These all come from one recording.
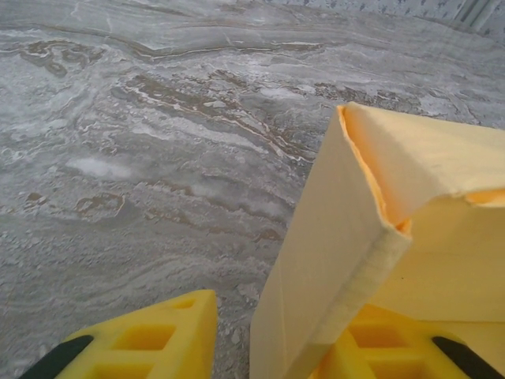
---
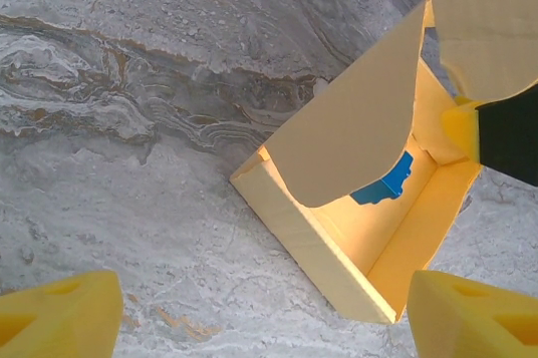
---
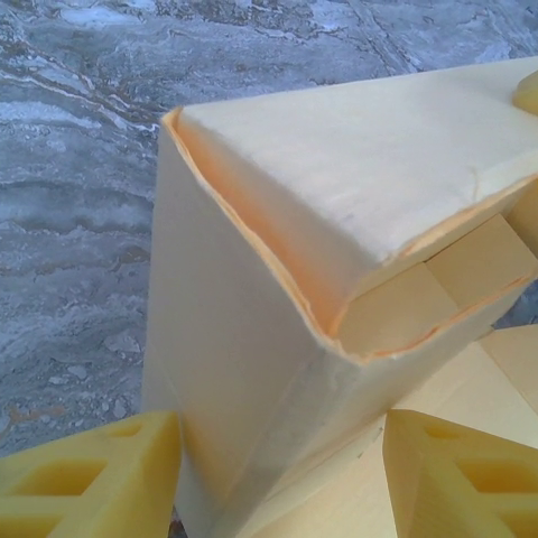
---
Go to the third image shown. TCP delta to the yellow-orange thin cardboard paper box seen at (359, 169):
Right by 0.010 metres, up by 0.059 metres and back by 0.011 metres.
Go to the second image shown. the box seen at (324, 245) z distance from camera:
0.183 metres.
